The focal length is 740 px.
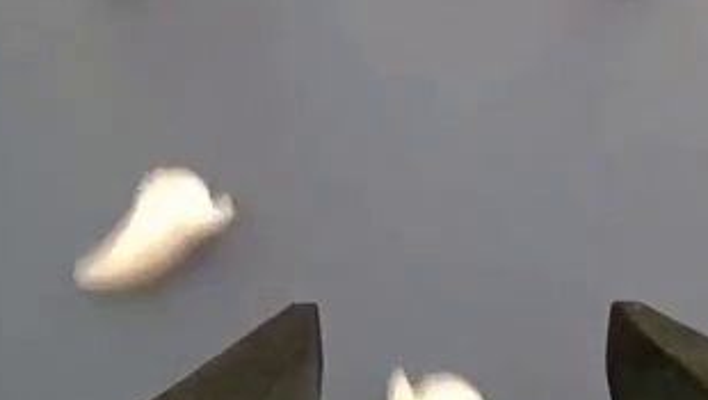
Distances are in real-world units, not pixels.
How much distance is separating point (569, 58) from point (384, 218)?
0.07 metres

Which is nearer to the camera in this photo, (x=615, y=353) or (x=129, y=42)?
(x=615, y=353)

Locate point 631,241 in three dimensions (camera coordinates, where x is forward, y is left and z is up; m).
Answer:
(0.164, -0.063, -0.009)

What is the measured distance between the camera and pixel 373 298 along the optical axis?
155 millimetres

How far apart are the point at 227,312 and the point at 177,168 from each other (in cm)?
4.1

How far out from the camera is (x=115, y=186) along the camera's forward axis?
0.17 m

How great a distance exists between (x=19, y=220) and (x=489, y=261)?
0.10 m

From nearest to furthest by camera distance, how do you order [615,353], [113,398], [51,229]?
1. [615,353]
2. [113,398]
3. [51,229]

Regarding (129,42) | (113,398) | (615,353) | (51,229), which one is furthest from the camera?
(129,42)

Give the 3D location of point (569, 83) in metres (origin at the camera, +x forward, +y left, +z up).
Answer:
(0.194, -0.057, 0.031)

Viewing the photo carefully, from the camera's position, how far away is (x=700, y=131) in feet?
0.60

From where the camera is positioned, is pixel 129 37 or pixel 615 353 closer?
pixel 615 353

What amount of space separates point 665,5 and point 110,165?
16.1cm

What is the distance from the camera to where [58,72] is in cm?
19.7

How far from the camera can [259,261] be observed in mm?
161

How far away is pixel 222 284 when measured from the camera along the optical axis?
6.19 inches

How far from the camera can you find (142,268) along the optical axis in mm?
156

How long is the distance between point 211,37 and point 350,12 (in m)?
0.04

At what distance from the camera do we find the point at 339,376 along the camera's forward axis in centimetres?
14.5

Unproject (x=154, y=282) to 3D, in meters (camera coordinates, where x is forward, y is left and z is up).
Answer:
(0.158, 0.041, -0.017)

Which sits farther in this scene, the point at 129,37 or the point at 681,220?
the point at 129,37

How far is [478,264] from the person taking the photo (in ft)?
0.53

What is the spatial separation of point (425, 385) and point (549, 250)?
0.05 meters
